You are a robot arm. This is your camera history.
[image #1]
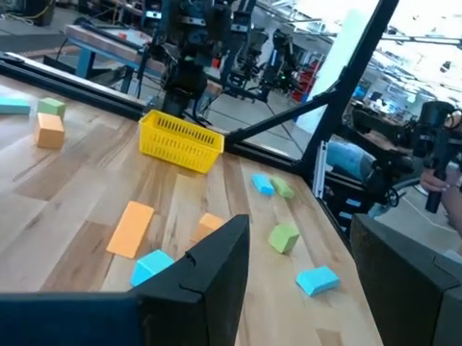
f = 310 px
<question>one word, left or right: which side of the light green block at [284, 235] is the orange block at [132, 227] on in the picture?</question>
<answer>left</answer>
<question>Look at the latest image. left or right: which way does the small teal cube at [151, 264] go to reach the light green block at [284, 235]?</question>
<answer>right</answer>
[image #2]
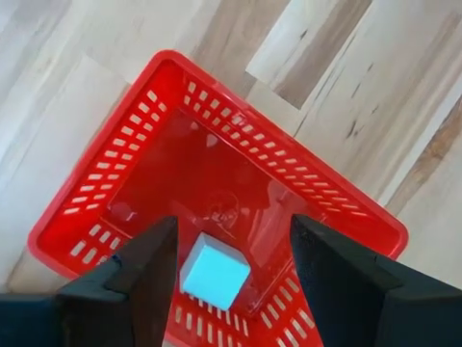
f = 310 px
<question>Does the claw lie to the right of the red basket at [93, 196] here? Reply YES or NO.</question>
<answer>YES</answer>
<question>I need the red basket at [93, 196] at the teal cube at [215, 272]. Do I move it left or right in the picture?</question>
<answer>right</answer>
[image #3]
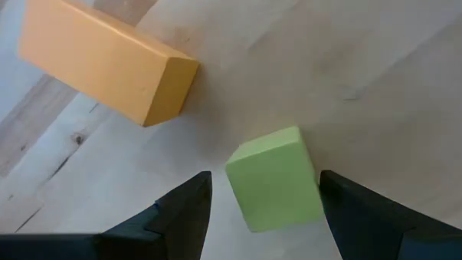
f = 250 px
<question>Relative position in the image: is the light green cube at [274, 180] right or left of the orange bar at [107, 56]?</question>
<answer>right</answer>
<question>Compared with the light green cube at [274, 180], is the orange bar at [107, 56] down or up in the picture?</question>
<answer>up</answer>
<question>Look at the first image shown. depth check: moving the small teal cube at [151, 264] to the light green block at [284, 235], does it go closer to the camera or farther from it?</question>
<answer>farther</answer>
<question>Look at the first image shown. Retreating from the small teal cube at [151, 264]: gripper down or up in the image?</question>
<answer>up</answer>
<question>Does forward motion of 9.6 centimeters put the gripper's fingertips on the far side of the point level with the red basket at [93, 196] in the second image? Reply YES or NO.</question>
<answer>YES</answer>
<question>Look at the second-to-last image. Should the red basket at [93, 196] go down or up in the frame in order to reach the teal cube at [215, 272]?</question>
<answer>down</answer>
